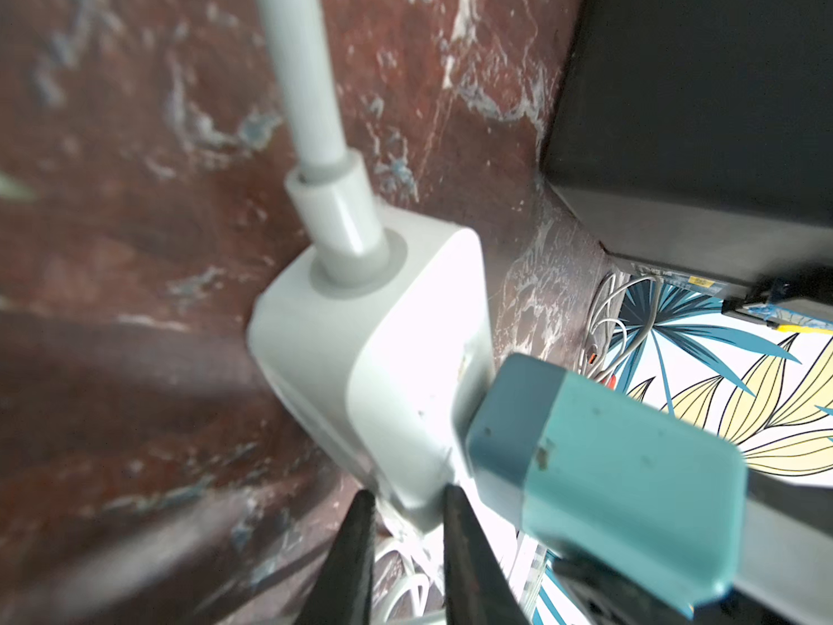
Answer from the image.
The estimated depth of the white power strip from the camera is 5.8 centimetres.
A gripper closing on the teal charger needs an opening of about 3.0 centimetres.
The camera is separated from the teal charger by 6.9 centimetres.
